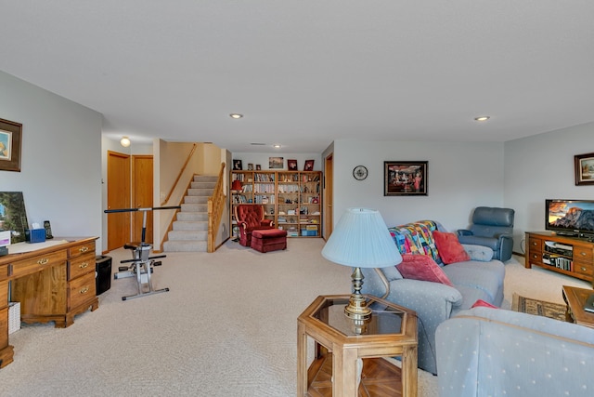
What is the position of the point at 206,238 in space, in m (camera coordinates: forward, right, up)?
(5.71, -1.91, -0.84)

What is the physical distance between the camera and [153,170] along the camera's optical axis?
5.64 metres

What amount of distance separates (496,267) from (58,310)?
4.29 metres

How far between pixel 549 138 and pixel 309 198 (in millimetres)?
4991

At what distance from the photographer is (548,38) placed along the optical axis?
176cm

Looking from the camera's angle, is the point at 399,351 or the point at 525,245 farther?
the point at 525,245

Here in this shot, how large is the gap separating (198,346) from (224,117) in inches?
109

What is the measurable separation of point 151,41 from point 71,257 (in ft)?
6.78

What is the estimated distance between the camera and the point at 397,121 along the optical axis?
3.89 metres

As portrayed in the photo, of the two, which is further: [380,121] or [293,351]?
[380,121]

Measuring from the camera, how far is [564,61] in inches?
82.4

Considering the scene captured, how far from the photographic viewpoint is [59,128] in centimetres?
292

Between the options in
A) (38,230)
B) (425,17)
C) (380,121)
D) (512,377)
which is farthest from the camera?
(380,121)

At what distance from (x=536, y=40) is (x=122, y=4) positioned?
253 cm

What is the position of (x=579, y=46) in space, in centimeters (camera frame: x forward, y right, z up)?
(188, 196, 105)

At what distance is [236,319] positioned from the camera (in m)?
2.64

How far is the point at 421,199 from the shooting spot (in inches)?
218

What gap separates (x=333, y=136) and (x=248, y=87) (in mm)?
2628

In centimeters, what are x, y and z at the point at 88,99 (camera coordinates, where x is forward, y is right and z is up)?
(295, -227, 108)

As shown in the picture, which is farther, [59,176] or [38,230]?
[59,176]

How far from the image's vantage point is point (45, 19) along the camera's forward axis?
1.59 m

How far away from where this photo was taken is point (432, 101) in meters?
3.03

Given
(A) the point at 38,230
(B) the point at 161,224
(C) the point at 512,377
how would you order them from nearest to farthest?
1. (C) the point at 512,377
2. (A) the point at 38,230
3. (B) the point at 161,224
